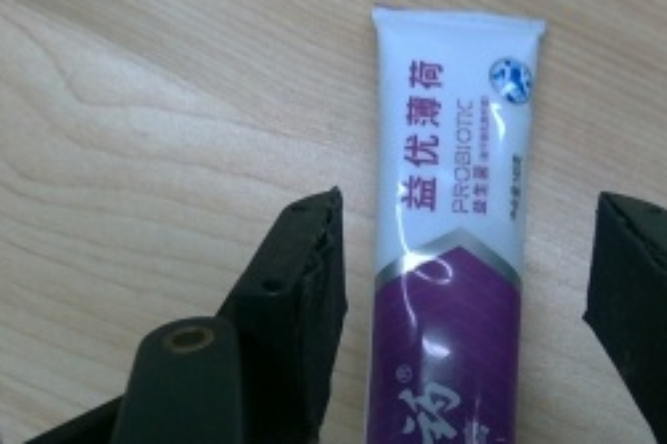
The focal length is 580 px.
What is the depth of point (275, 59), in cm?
16.0
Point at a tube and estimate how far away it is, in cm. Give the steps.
Location: (455, 57)
Edge pixels: (375, 263), (521, 266)
Size in the image = sqrt((521 - 375)**2 + (266 - 263)**2) = 146 px
Real size ~ 3.4 cm
Depth = focal length * real size / size in the image = 580 * 3.4 / 146 = 13.5 cm
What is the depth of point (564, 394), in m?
0.144
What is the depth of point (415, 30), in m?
0.150
